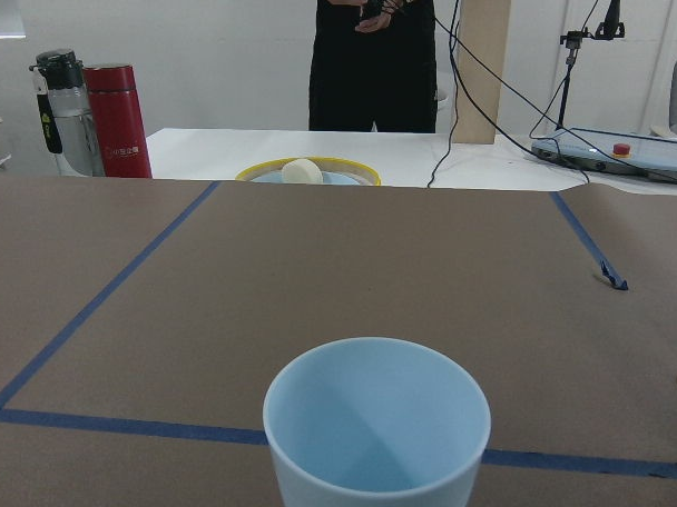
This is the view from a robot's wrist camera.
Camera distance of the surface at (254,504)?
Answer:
9 inches.
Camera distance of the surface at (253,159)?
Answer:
42 inches.
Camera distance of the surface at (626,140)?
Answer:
42 inches.
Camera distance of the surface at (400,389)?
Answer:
8 inches.
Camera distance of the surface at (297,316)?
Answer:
15 inches.
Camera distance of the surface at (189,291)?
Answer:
16 inches.
